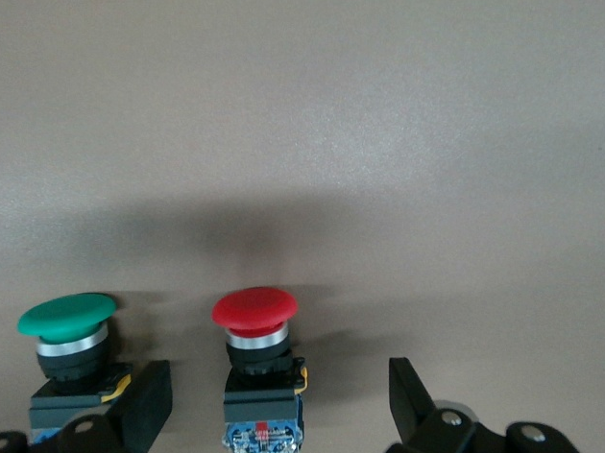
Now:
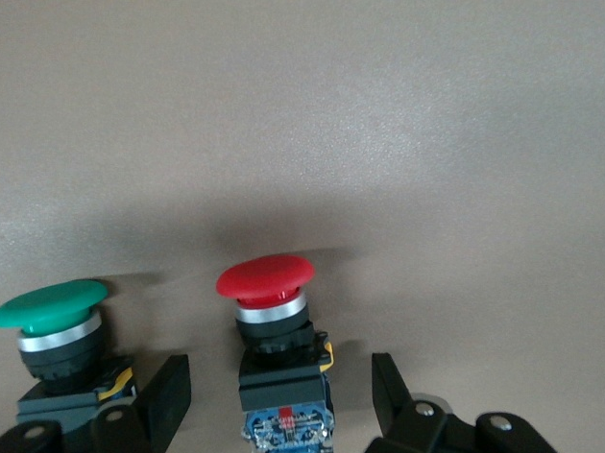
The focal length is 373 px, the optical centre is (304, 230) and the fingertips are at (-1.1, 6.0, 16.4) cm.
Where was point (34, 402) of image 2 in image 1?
[45, 399]
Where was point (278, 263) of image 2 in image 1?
[267, 297]
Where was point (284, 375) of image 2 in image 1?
[263, 394]
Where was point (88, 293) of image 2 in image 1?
[99, 308]
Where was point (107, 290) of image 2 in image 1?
[115, 305]
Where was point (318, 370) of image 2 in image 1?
[293, 393]
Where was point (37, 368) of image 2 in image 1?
[51, 370]
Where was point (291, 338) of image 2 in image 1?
[272, 363]
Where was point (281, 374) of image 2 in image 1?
[261, 394]
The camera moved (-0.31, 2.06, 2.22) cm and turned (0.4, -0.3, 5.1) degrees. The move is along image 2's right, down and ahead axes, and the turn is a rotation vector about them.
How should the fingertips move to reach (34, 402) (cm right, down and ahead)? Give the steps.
In image 1: (45, 399)
Lens distortion: small
With the camera's turn undone = (45, 399) rotated by (-0.4, 0.3, -5.1) degrees = (63, 424)
Parallax in x = 63 - 34 = 29 px
Pixels from centre = 63 - 304 = -241 px
Depth = (focal length * move right - pixels from centre * move ahead) / parallax = (373 * (-0.31) - (-241) * 2.22) / 29 = (-115.63 - (-535.02)) / 29 = 419.39 / 29 = 14.5 cm
Right of the camera: about -10.7 cm
Down from the camera: about 6.7 cm
From the fingertips = (right, down, depth) - fingertips = (-10.7, 6.7, 14.5) - (-1.1, 6.0, 16.4) = (-9.6, 0.7, -1.9) cm
Would closing now pinch that exact spot? no
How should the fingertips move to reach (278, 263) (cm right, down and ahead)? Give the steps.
In image 1: (267, 297)
Lens distortion: small
With the camera's turn undone = (267, 297) rotated by (-0.4, 0.3, -5.1) degrees = (275, 303)
Parallax in y = 303 - 263 = 40 px
Pixels from centre = 303 - 230 = 73 px
Depth = (focal length * move down - pixels from centre * move ahead) / parallax = (373 * 2.06 - 73 * 2.22) / 40 = (768.38 - 162.06) / 40 = 606.32 / 40 = 15.2 cm
Right of the camera = (x - centre x) * depth / focal length = (278 - 304) * 15.2 / 373 = -1.1 cm
Down from the camera = (y - centre y) * depth / focal length = (263 - 230) * 15.2 / 373 = 1.3 cm
From the fingertips = (right, down, depth) - fingertips = (-1.1, 1.3, 15.2) - (-1.1, 6.0, 16.4) = (0.0, -4.7, -1.2) cm
Would closing now pinch that exact spot? no
